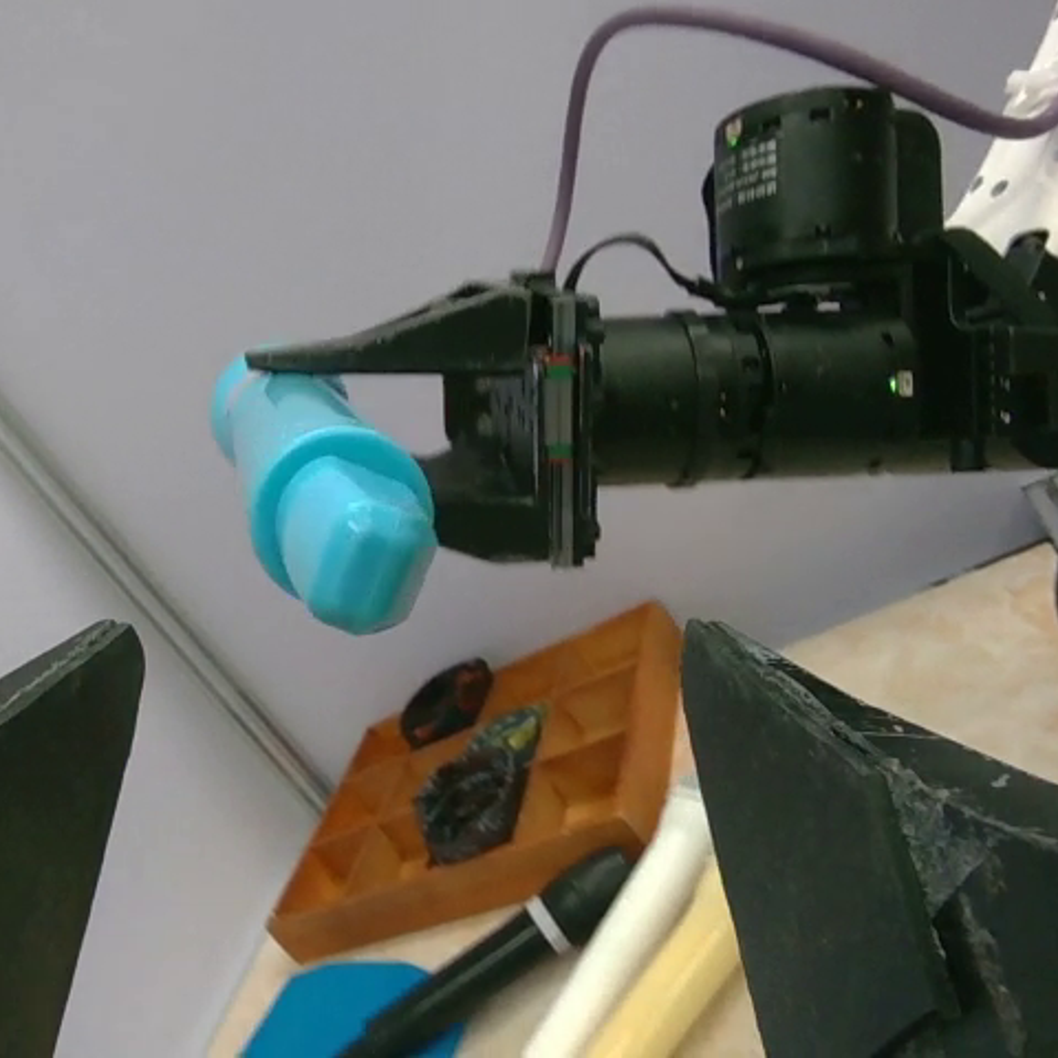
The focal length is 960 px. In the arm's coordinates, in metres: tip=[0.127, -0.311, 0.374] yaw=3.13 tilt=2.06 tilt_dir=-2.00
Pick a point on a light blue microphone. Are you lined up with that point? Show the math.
Light blue microphone: at (336, 494)
Where the gripper would land, going straight down: (407, 652)
Gap right in the image ≈ 0.006 m (as if seen from straight overhead; perspective puts the point's pixel left of the landing spot)
Gap up in the image ≈ -0.001 m
Image right, in the arm's axes = (cos(yaw), sin(yaw)) = (cos(3.13), sin(3.13)) = (-1.000, 0.012)
Image up, in the arm's axes = (-sin(yaw), cos(yaw)) = (-0.012, -1.000)
Move = gap right × image right + gap up × image up = 0.006 × (-1.000, 0.012) + (-0.001) × (-0.012, -1.000) = (-0.006, 0.001) m
Goal = tip + move = (0.127, -0.311) + (-0.006, 0.001) = (0.121, -0.310) m
Length of the move = √((-0.006)² + 0.001²) = 0.006 m
Lined up (within 0.02 m)? 0.006 < 0.02, so yes
